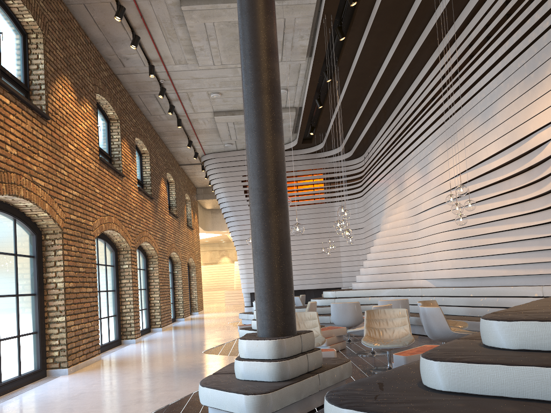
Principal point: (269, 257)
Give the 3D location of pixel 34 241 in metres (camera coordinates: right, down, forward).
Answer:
(-3.56, -0.25, 7.17)

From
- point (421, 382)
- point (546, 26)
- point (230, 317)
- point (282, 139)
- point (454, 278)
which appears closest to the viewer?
point (421, 382)

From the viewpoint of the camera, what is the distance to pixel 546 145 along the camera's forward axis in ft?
18.9

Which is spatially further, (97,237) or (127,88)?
(127,88)

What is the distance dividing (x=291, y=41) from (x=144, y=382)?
7099 millimetres

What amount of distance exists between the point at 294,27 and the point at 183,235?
36.6 feet

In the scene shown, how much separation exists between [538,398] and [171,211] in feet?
53.4

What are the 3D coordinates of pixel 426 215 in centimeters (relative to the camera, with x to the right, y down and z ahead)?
(328, -88, 990)

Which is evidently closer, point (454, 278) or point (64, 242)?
point (64, 242)

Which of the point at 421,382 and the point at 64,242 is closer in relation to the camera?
the point at 421,382

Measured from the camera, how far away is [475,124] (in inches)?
294

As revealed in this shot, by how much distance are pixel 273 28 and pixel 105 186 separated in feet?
19.9

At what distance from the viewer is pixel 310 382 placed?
13.9 feet

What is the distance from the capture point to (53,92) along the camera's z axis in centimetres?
735

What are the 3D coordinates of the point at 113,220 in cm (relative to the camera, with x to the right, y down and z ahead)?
(-328, -79, 997)

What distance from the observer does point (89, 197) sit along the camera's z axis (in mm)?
8618

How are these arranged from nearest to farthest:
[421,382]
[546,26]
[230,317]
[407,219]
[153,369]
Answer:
1. [421,382]
2. [546,26]
3. [153,369]
4. [407,219]
5. [230,317]

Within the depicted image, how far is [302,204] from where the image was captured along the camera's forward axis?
56.0ft

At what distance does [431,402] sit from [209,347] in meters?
7.49

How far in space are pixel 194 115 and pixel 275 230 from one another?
10269 mm

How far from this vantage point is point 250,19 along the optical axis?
4491 mm

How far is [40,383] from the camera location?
22.0ft

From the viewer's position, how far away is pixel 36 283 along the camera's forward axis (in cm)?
713
